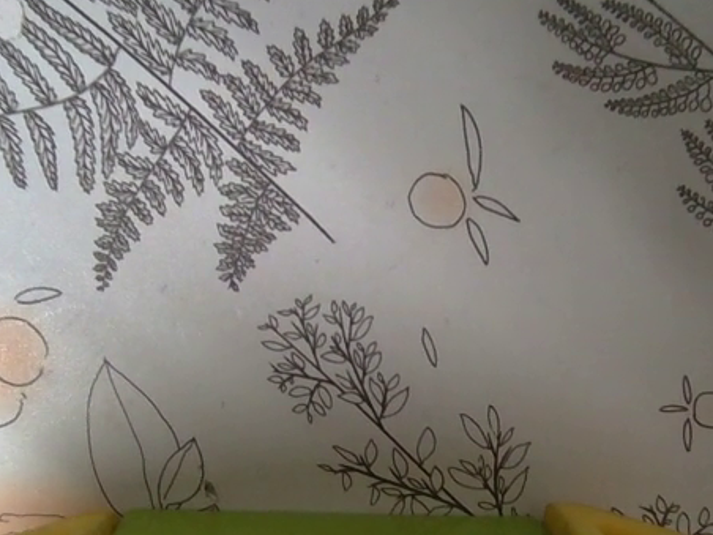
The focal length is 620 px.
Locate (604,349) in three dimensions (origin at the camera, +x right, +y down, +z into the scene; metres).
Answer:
(0.037, 0.012, 0.093)

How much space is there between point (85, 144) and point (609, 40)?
0.076 metres

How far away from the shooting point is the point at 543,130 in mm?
91

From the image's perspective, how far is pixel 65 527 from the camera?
8.0 centimetres

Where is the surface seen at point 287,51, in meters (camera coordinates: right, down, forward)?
(-0.010, -0.031, 0.089)

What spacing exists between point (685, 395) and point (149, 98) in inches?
3.57

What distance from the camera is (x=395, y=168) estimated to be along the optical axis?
0.090 m

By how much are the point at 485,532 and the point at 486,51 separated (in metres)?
0.069

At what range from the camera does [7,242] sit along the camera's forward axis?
8.8 centimetres

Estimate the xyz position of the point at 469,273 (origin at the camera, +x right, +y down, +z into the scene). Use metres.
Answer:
(0.016, 0.001, 0.092)

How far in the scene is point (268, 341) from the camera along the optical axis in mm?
91

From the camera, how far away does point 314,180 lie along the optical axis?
3.54 inches

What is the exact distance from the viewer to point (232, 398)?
0.091 metres

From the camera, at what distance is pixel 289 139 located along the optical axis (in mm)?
89

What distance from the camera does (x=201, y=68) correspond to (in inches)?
3.48

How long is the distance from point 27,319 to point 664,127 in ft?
0.320

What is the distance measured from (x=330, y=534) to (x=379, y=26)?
0.237ft

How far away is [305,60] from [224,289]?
3.5 cm
